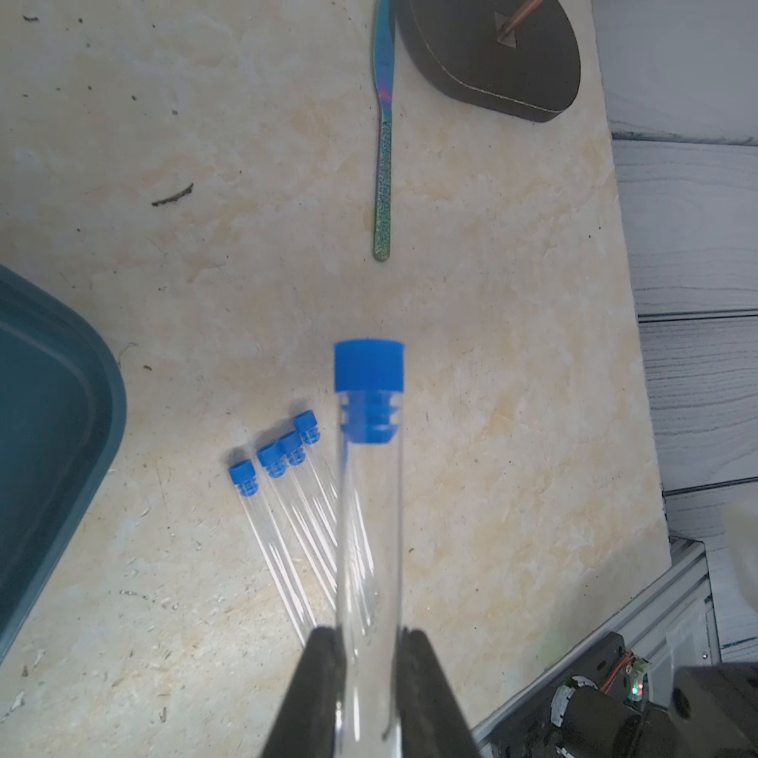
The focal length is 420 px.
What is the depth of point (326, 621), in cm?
31.0
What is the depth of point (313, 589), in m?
0.306
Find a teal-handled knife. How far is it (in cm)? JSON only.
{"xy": [385, 230], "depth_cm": 34.4}
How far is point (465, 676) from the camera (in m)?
0.374
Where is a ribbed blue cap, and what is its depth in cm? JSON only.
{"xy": [368, 361], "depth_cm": 7.9}
